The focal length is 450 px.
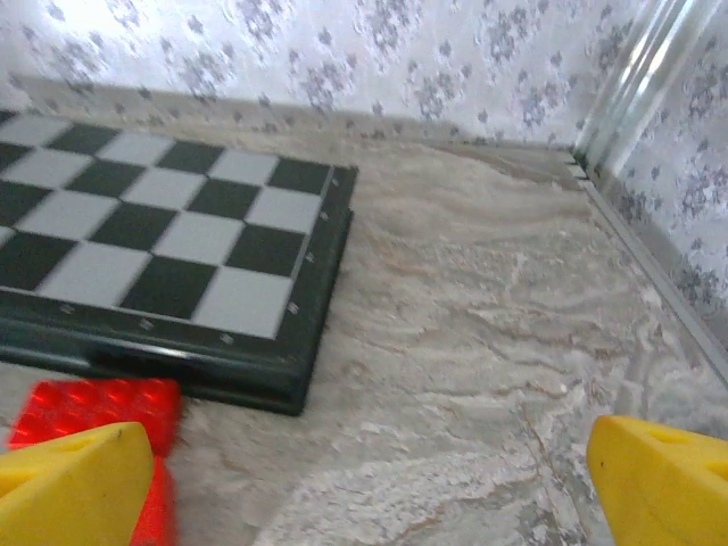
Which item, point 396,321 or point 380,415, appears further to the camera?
point 396,321

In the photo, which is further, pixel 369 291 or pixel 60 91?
pixel 60 91

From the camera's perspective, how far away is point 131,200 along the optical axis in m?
0.274

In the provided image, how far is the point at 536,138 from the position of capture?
0.504m

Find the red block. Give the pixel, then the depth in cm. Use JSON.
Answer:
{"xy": [97, 407], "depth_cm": 20.0}

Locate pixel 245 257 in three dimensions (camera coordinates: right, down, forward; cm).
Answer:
(-6.8, -0.9, 25.1)

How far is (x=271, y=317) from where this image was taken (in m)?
0.223

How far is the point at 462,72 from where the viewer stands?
445 mm

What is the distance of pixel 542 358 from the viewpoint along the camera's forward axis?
0.275 meters

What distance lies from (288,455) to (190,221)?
147 millimetres

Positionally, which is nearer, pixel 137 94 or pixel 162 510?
pixel 162 510

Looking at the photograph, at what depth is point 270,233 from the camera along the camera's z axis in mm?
267

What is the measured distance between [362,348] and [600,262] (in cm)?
21.2

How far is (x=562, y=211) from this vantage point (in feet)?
1.295

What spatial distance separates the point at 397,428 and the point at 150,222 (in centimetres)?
18.5

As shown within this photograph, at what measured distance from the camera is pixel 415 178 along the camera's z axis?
0.405 m

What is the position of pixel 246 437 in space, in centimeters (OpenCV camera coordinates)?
(-5.9, 8.1, 21.9)

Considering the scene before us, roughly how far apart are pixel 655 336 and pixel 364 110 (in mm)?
335
